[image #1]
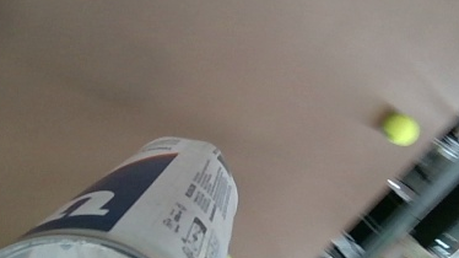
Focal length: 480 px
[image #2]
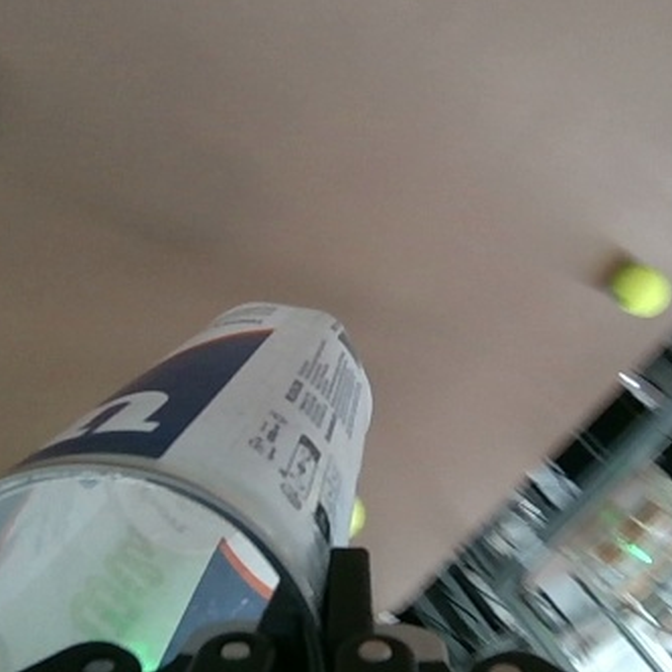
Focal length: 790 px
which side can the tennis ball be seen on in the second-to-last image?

Right

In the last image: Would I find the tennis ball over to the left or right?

Right

